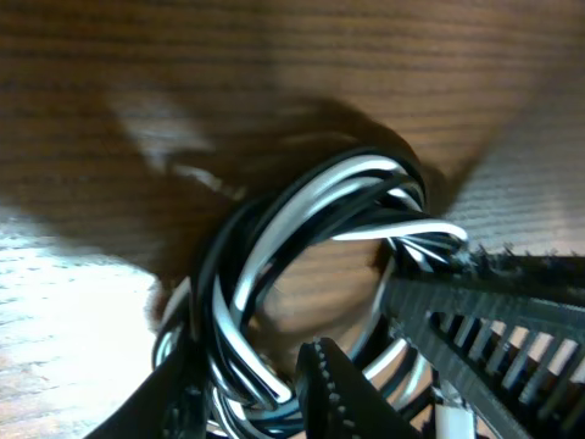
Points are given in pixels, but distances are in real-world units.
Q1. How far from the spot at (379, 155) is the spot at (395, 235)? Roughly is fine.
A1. Close to 1 inch.

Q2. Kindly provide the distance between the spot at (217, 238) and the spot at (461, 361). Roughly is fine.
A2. roughly 3 inches

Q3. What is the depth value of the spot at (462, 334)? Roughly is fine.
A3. Depth: 4 inches.

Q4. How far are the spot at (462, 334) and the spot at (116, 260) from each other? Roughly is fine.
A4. 4 inches or so.

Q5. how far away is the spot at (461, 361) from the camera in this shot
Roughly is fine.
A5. The camera is 4 inches from the spot at (461, 361).

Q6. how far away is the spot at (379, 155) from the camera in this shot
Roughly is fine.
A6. Close to 4 inches.

